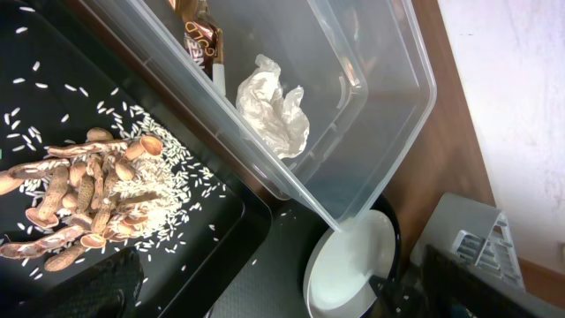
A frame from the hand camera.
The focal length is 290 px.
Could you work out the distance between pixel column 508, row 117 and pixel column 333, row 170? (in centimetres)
44.8 centimetres
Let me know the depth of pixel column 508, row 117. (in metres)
0.548 metres
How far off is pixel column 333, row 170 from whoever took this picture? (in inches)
12.8 inches
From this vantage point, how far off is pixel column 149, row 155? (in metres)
0.238 metres
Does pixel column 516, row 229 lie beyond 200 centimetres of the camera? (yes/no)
no
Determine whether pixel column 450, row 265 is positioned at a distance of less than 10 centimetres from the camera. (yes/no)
yes
